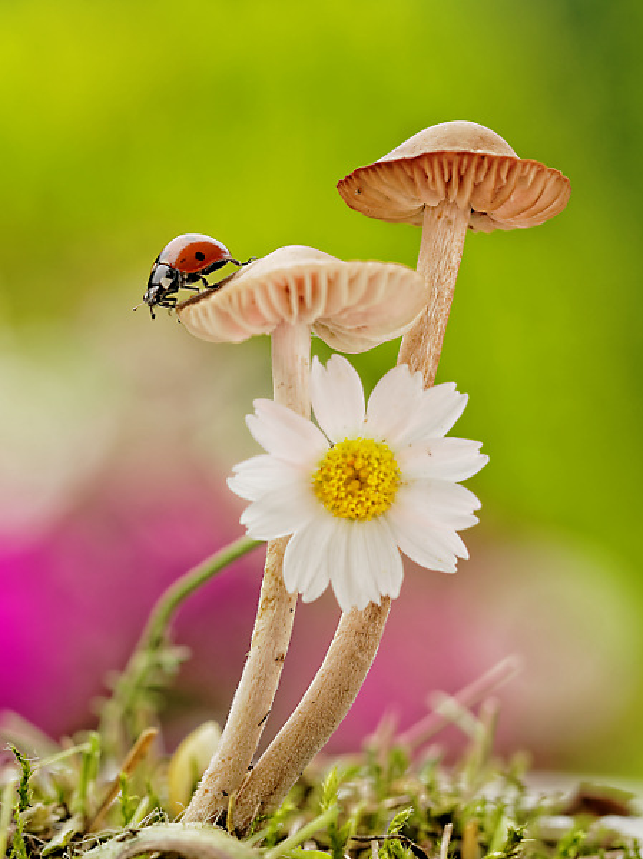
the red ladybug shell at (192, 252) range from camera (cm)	11.3
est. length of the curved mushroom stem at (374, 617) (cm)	5.1
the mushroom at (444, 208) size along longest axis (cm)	5.7
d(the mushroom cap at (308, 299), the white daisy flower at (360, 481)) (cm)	1.4
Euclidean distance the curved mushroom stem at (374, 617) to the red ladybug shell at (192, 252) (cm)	3.3
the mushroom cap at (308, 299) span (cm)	1.8
